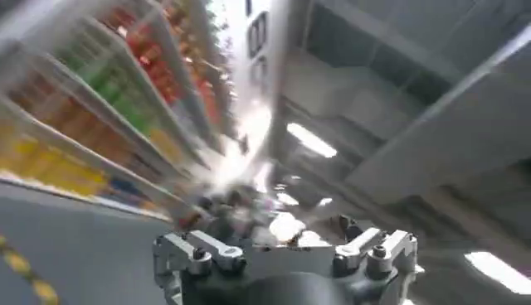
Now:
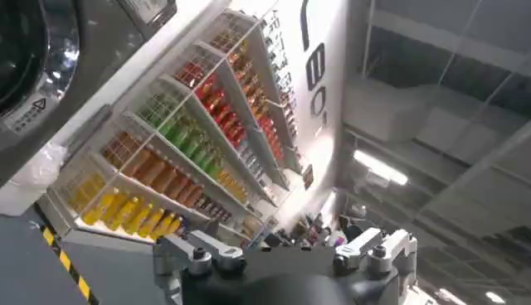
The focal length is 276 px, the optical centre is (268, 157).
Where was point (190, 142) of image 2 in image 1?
[119, 95]
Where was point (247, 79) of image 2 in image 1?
[183, 35]
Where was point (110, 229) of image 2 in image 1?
[23, 180]
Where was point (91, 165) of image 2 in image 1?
out of view
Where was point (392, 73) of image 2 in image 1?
[329, 51]
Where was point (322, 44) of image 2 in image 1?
[265, 12]
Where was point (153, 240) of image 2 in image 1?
[75, 195]
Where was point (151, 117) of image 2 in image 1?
[72, 61]
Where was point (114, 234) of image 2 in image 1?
[27, 185]
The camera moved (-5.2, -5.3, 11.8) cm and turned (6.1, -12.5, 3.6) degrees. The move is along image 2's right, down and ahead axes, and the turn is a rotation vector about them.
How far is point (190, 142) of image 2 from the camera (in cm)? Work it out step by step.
Match in image 1: (119, 95)
Lens distortion: small
With the camera's turn undone = (119, 95) rotated by (-6.1, 12.5, -3.6) degrees = (189, 136)
Disparity in y = 136 - 142 = -6 px, too small to triangulate
Depth: about 176.9 cm
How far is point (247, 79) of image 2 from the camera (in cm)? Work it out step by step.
Match in image 1: (183, 35)
Lens distortion: small
With the camera's turn undone = (183, 35) rotated by (-6.1, 12.5, -3.6) degrees = (242, 76)
Disparity in x = 242 - 247 = -5 px, too small to triangulate
Depth: about 189.8 cm
